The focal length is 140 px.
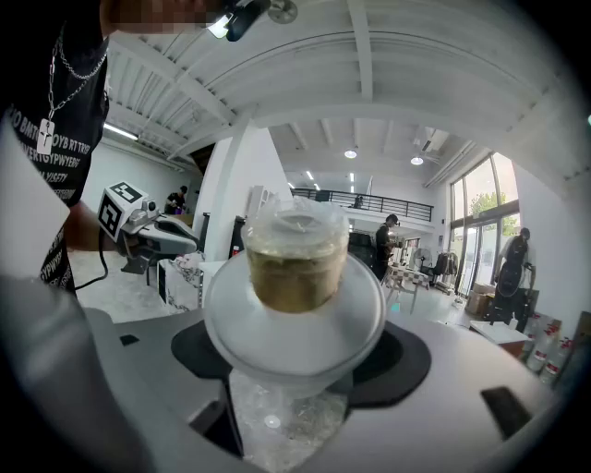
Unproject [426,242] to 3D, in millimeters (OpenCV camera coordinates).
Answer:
(5640, 325, 4784)

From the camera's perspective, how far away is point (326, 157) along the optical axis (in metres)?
6.839

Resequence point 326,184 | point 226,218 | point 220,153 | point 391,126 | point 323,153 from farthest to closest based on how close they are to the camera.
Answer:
1. point 326,184
2. point 323,153
3. point 391,126
4. point 220,153
5. point 226,218

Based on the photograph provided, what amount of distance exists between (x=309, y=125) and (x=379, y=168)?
4019 millimetres

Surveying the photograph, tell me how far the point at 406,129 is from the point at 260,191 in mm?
5945

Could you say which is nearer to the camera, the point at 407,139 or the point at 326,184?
the point at 407,139

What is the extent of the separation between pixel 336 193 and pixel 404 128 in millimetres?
4362

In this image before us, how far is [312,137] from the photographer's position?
6.133m

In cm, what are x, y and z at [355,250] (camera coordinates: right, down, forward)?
(80.8, 21.9, 184.6)

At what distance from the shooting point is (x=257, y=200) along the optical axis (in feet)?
10.121

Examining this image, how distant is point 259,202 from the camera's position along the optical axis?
3.061m

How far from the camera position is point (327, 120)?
15.995 feet

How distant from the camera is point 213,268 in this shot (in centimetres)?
123.9

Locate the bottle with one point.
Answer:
(294,304)

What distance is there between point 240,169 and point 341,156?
672.0cm

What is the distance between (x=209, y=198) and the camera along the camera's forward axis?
2.216m

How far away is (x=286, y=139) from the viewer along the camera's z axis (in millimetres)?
6318

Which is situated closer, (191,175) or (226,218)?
(226,218)
